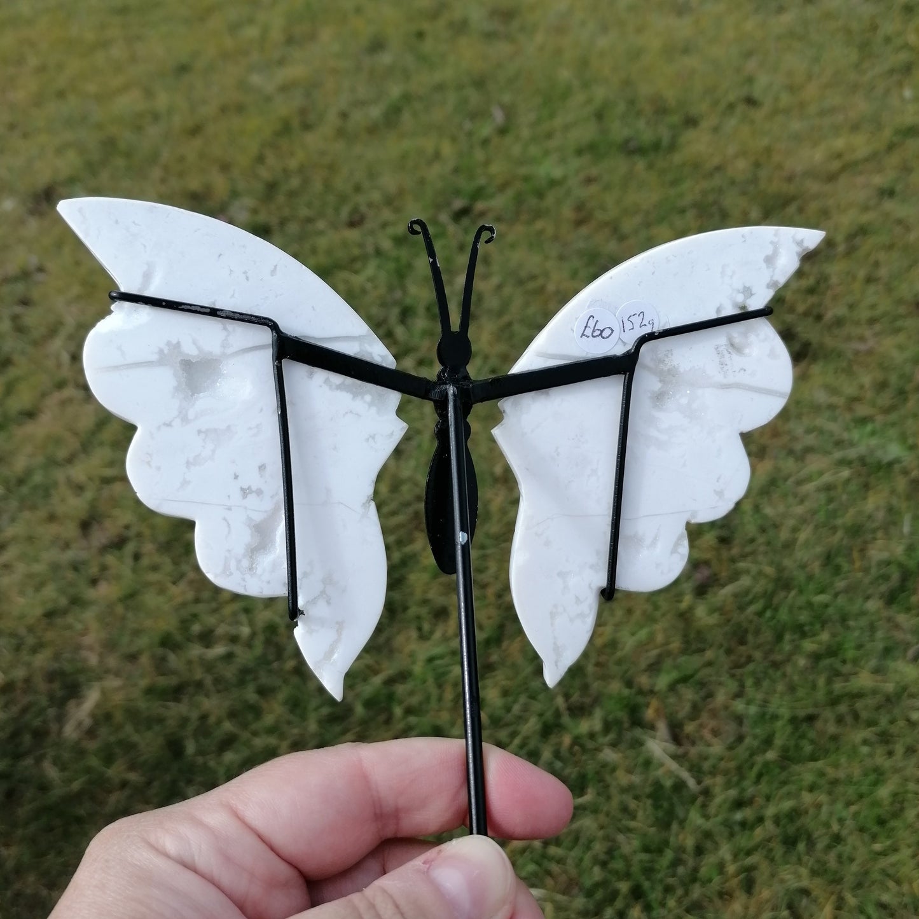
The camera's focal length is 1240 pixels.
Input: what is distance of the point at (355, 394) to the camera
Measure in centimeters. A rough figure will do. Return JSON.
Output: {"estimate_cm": 26}
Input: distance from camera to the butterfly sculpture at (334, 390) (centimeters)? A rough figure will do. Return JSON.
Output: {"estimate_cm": 26}
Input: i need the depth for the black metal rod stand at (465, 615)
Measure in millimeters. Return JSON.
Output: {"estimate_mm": 245}
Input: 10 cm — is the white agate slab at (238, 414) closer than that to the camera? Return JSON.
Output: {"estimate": false}
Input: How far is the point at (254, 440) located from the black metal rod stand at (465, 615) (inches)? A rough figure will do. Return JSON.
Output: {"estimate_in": 2}
